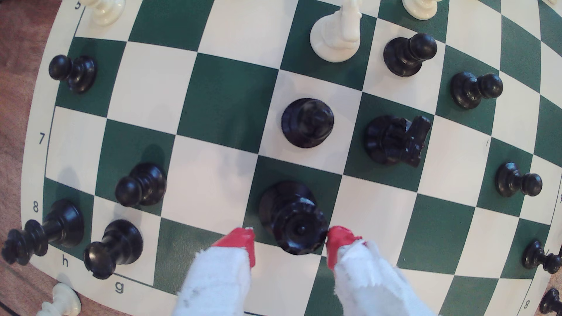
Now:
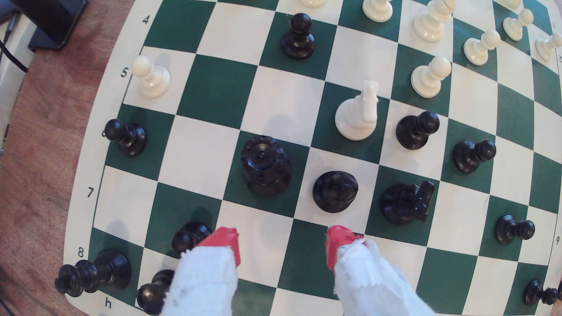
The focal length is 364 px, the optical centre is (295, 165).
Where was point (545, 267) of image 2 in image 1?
[547, 226]
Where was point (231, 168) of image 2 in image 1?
[186, 97]
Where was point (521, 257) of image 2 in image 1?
[523, 213]
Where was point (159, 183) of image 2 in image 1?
[108, 120]
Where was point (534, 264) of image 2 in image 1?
[536, 222]
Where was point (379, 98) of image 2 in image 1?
[364, 15]
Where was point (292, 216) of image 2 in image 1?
[257, 152]
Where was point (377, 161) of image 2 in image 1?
[359, 88]
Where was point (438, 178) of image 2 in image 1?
[433, 112]
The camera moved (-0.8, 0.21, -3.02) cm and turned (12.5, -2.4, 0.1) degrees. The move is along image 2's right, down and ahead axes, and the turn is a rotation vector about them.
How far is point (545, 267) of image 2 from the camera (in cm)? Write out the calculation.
Same point in image 1: (547, 226)
Lens distortion: too large to triangulate
Depth: about 17.8 cm
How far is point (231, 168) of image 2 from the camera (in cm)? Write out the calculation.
Same point in image 1: (186, 97)
Lens distortion: too large to triangulate
Depth: about 18.3 cm
